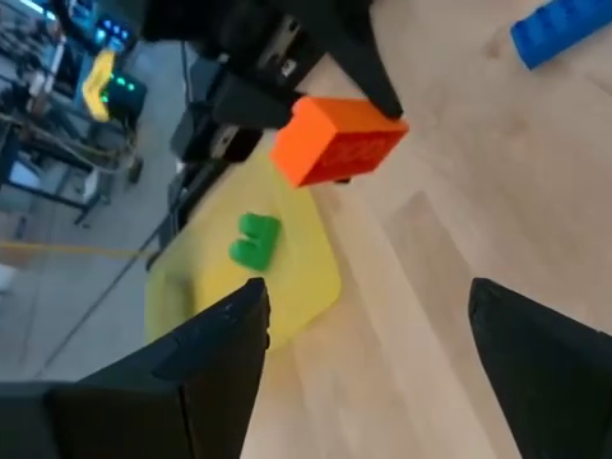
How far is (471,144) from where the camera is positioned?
32.7cm

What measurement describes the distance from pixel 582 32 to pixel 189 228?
432 millimetres

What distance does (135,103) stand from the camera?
4.77m

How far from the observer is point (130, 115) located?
15.624ft

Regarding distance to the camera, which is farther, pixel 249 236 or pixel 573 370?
pixel 249 236

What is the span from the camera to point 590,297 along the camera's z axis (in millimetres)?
229

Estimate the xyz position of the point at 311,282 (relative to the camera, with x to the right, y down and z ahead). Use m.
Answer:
(0.006, 0.047, 0.371)

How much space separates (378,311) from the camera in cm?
33.9

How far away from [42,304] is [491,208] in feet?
18.58

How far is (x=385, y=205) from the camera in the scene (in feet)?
1.23

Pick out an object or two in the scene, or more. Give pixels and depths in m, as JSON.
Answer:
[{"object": "held brick", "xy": [338, 140], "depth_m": 0.165}]

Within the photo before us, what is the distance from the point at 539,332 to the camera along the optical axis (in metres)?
0.07

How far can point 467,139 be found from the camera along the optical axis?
331 mm

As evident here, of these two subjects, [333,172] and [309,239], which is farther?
[309,239]

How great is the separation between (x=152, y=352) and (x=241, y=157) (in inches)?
9.13

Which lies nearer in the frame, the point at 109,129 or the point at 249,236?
the point at 249,236

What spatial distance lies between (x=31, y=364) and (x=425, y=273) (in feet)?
16.97

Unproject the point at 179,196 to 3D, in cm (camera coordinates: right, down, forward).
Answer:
(-20.4, -5.2, 68.1)
